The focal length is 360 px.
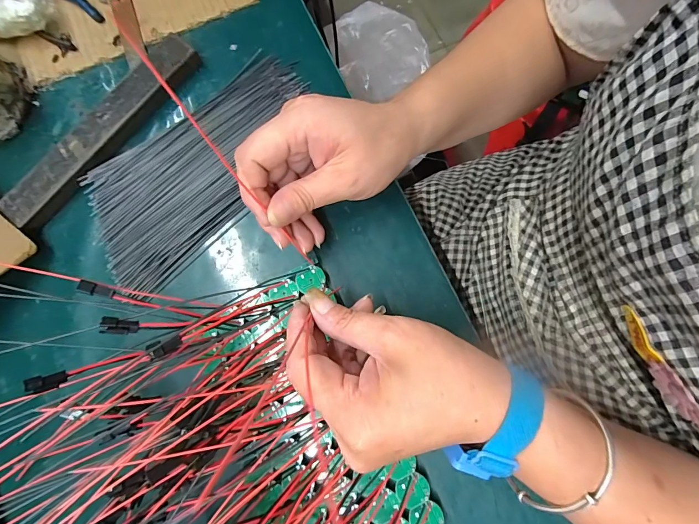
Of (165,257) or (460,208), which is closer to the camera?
(165,257)

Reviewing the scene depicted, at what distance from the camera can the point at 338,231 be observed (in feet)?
0.916

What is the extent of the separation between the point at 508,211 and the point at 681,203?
20.7 cm

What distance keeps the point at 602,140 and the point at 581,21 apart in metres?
0.116

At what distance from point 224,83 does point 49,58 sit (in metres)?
0.162

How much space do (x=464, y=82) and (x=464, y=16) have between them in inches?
46.72

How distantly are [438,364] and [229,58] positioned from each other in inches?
12.19

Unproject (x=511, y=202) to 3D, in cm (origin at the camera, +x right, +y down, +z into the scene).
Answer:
(16.0, -5.9, 35.1)

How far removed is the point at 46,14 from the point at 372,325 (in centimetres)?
39.2

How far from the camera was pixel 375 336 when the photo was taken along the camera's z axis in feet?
0.613

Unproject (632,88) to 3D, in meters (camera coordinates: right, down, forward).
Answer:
(0.151, -0.093, 0.190)

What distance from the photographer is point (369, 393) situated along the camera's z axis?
6.32 inches

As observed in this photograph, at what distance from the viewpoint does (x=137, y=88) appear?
293 mm

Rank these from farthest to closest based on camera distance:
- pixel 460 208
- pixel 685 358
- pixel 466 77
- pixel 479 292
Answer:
pixel 460 208 → pixel 479 292 → pixel 466 77 → pixel 685 358

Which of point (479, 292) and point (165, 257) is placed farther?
point (479, 292)

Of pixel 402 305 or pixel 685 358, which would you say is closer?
pixel 685 358

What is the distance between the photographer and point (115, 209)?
27.8 cm

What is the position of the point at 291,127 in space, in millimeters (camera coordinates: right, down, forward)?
(-32, -75, 199)

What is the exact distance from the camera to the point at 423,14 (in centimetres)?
116.4

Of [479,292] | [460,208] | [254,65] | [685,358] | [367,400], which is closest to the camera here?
[367,400]

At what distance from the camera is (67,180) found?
0.284 m

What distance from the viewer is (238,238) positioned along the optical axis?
0.917 feet

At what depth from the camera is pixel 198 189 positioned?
0.912ft
